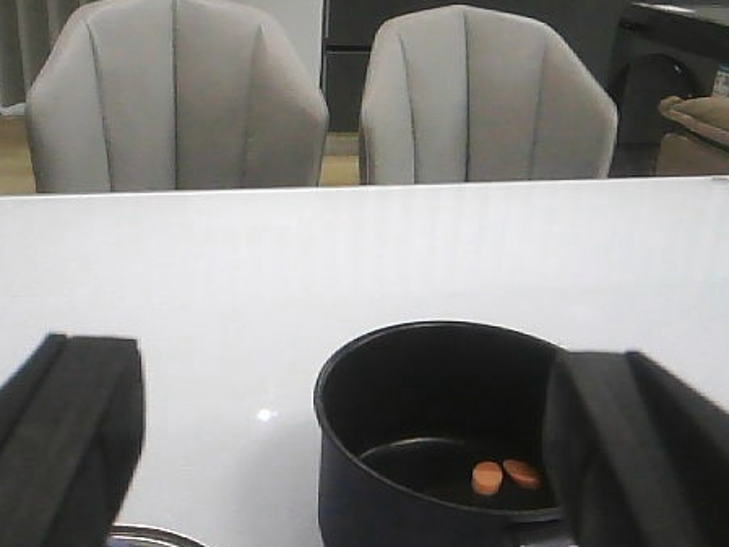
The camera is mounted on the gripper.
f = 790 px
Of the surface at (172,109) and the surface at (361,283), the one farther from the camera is the surface at (172,109).
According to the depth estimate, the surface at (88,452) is 8.4 cm from the camera.
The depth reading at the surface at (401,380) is 50.5 cm.
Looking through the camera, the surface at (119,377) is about 9.4 cm away.
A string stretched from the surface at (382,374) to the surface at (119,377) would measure 40.7 cm.
